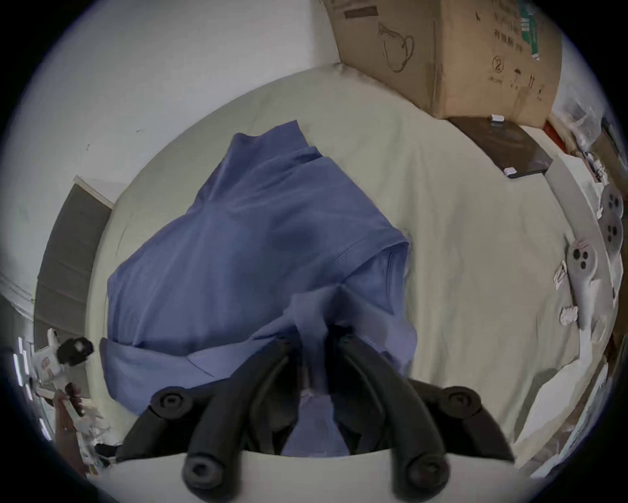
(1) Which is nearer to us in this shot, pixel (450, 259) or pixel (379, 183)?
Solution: pixel (450, 259)
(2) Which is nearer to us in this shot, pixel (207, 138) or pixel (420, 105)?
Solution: pixel (420, 105)
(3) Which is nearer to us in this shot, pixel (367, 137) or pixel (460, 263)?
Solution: pixel (460, 263)
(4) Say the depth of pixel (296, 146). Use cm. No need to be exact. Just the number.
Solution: 25
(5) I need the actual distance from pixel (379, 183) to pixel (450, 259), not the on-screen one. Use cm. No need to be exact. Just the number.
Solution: 12
